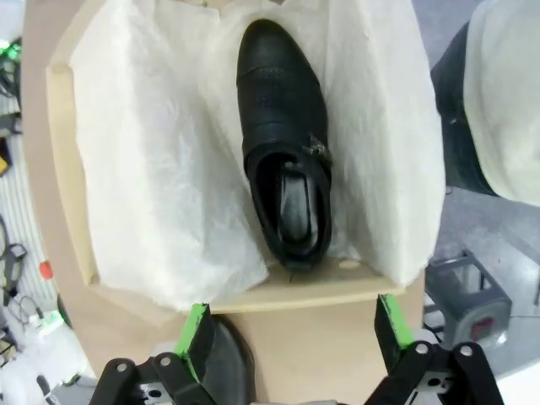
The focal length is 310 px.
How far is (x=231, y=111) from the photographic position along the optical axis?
1.137 ft

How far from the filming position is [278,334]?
403 millimetres

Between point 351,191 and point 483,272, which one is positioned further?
point 483,272

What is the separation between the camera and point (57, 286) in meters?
0.45

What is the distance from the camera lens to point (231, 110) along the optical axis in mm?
346

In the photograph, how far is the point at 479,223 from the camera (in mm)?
1173

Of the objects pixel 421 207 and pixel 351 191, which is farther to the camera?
pixel 351 191

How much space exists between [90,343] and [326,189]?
0.51 meters

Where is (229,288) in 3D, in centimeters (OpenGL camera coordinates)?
(-3.7, -7.3, -27.9)

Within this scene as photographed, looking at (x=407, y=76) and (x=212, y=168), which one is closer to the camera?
(x=407, y=76)

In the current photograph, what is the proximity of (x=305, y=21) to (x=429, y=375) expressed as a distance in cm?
35.6

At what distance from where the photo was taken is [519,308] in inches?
48.04

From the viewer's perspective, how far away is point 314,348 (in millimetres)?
401

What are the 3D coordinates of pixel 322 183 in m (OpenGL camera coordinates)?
(0.047, 0.024, -0.268)

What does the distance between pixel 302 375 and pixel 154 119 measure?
0.40 metres

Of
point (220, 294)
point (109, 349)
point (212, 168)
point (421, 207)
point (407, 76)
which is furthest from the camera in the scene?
point (109, 349)

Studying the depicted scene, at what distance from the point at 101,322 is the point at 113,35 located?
447 millimetres

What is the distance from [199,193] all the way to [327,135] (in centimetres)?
14.7

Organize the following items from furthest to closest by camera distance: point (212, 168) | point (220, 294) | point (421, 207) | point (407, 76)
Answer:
point (212, 168), point (220, 294), point (421, 207), point (407, 76)

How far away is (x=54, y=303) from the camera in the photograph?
60.2 cm

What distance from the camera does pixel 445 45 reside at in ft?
3.47

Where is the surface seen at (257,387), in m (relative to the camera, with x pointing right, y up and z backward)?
(-0.018, -0.281, -0.430)

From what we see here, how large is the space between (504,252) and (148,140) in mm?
1592
